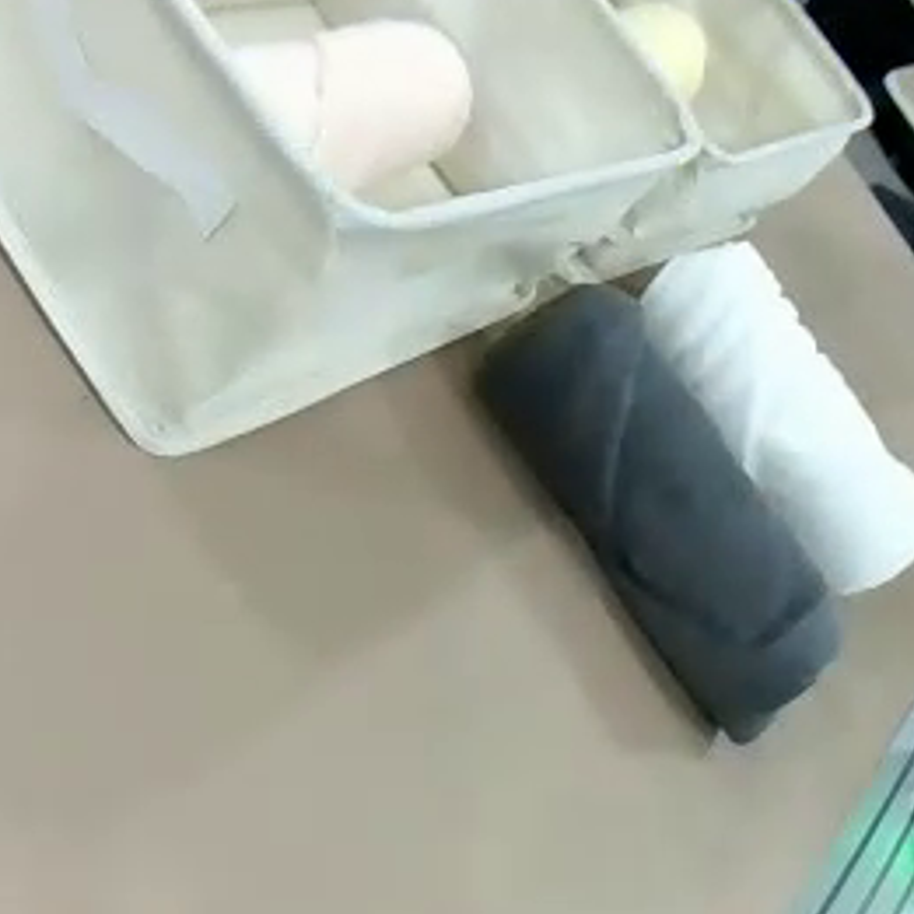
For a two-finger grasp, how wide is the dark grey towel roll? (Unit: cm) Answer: about 7.6 cm
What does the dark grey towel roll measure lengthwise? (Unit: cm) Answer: about 20.7 cm
